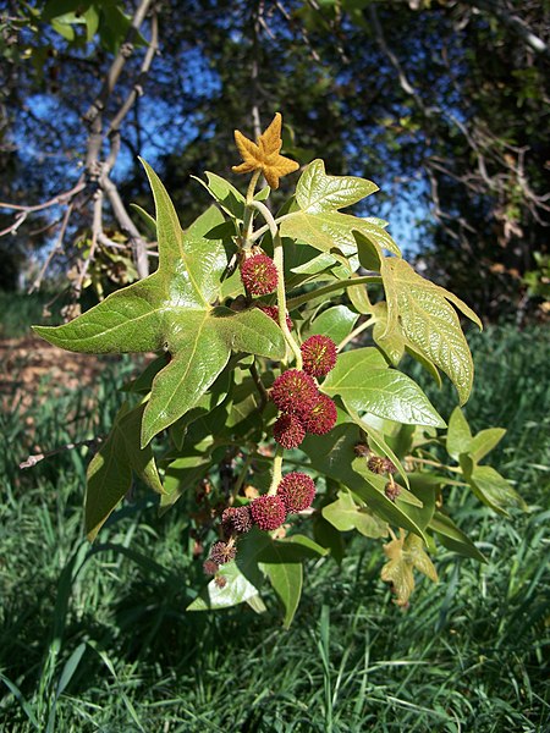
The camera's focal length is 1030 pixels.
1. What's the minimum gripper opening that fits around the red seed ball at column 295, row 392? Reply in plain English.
The red seed ball at column 295, row 392 is roughly 0.021 m across.
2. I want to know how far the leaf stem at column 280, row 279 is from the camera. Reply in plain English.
The camera sees the leaf stem at column 280, row 279 at a depth of 0.476 m.
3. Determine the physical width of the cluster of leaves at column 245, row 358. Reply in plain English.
Width-wise, the cluster of leaves at column 245, row 358 comes in at 0.214 m.
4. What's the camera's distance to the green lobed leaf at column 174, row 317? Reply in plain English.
Judging by eye, the green lobed leaf at column 174, row 317 is 0.481 m from the camera.
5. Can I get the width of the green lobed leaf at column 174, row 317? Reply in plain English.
The width across the green lobed leaf at column 174, row 317 works out to 0.113 m.
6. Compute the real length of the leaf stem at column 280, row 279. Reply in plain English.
The longest side of the leaf stem at column 280, row 279 is approximately 0.078 m.
